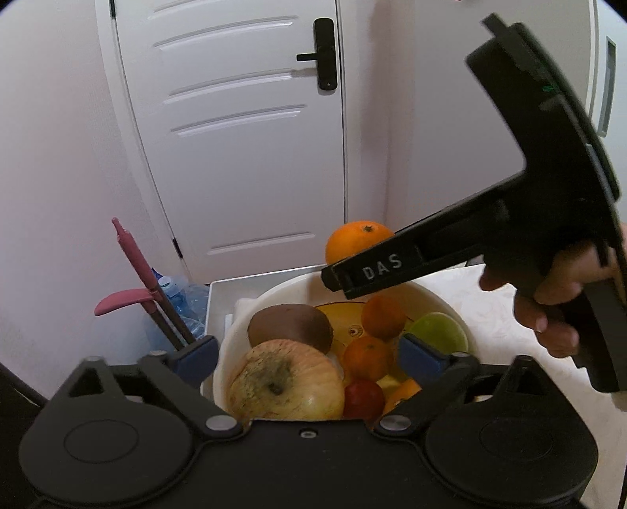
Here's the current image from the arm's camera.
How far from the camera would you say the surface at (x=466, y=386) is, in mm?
The surface at (x=466, y=386) sits about 71 mm away.
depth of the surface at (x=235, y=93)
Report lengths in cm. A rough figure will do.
Maybe 90 cm.
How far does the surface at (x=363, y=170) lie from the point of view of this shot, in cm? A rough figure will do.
118 cm.
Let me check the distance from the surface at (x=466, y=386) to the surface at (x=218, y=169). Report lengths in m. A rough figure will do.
The distance is about 1.13 m.
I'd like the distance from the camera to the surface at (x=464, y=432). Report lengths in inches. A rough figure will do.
2 in.
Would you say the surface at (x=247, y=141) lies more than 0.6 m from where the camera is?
Yes.
